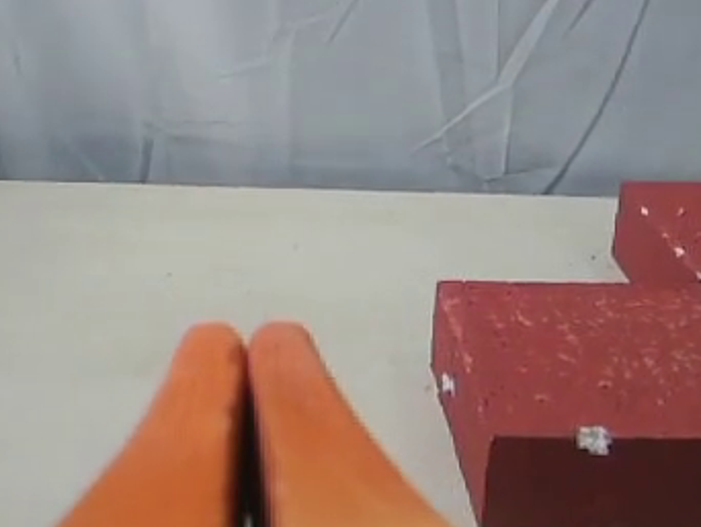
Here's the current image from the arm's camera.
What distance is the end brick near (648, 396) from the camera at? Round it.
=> The end brick near (648, 396) sits about 16 inches away.
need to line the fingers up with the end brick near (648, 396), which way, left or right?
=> Confirmed: right.
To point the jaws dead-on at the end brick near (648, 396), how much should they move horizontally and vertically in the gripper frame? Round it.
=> The sideways and vertical offset from the gripper's axis to the end brick near (648, 396) is 6 inches right and 7 inches down.
